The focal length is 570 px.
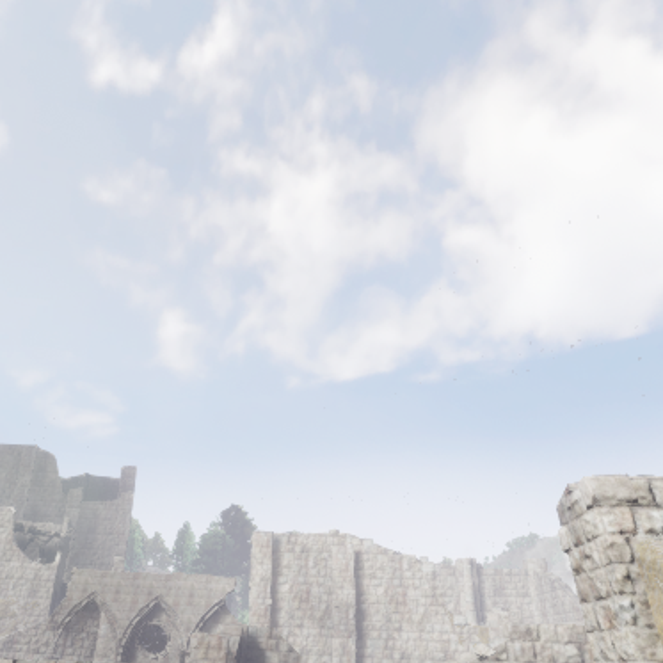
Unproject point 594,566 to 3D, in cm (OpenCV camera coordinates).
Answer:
(343, 323, 797)

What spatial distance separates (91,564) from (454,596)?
32.7 meters

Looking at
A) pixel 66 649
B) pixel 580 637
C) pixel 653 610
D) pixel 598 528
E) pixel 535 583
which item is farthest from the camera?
pixel 535 583

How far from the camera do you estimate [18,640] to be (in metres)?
29.9

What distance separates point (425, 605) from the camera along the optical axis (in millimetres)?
33531

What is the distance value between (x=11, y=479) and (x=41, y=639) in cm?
2548

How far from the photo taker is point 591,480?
8.04 metres

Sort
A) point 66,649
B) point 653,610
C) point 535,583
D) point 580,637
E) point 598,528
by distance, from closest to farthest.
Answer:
point 653,610
point 598,528
point 580,637
point 66,649
point 535,583

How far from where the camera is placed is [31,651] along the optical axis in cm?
2990

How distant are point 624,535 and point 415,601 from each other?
96.3 feet

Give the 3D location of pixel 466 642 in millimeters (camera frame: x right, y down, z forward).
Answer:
(7392, 18061, 32591)

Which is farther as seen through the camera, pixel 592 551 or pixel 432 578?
pixel 432 578

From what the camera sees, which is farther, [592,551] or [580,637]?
[580,637]

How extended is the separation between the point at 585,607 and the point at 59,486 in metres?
55.1

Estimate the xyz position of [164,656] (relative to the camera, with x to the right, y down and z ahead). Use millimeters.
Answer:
(-10007, 19551, 31348)

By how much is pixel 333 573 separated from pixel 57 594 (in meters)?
25.6

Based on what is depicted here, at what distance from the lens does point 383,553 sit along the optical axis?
3497cm

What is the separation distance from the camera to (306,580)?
112 feet

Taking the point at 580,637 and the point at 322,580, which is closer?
the point at 580,637

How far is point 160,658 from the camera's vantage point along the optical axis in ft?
103

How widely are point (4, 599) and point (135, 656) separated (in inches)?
587

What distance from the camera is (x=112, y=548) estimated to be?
51.0 meters

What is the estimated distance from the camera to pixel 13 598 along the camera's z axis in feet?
127
